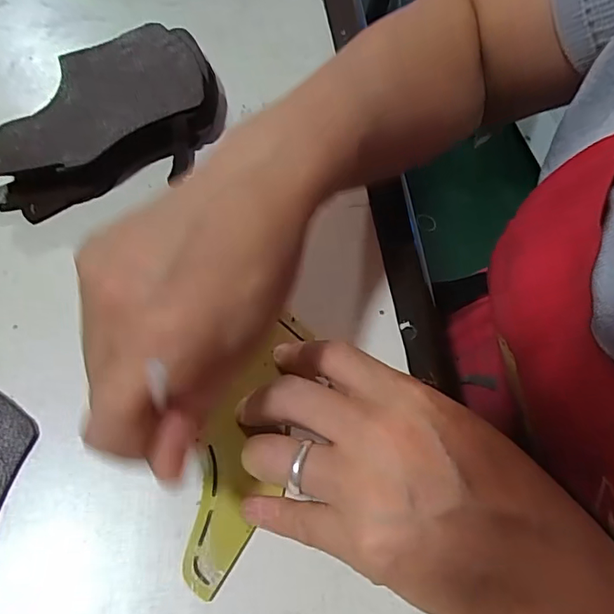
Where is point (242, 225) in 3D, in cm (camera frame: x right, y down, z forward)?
(-2.3, -2.9, 17.6)

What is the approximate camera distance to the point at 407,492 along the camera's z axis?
0.18 m

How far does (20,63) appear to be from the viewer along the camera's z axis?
368 millimetres

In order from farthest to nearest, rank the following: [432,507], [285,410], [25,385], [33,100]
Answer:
1. [33,100]
2. [25,385]
3. [285,410]
4. [432,507]

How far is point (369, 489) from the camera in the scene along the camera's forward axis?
17.8 centimetres

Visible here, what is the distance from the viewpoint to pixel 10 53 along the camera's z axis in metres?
0.37

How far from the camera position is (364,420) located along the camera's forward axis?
7.57 inches

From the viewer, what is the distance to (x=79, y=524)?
22.1 cm

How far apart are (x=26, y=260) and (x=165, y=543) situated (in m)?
0.18

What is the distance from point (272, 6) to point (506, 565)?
43.8 cm

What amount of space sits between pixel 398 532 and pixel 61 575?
150 millimetres

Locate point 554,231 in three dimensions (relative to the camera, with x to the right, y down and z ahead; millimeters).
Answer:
(96, -29, 194)

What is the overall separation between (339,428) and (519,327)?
0.09 m

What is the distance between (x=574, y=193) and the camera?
0.623 feet

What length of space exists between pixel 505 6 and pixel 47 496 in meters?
0.34

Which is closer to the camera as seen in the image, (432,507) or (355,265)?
(432,507)

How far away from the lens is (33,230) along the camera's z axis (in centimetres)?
29.4

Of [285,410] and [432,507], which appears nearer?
[432,507]

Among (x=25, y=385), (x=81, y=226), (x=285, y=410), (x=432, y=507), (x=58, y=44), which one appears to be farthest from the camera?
(x=58, y=44)

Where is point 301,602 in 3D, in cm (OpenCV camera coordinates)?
(-0.3, 12.8, 21.2)

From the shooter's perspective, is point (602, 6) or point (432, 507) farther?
point (602, 6)

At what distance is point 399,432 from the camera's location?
7.41 inches

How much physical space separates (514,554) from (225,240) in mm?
147
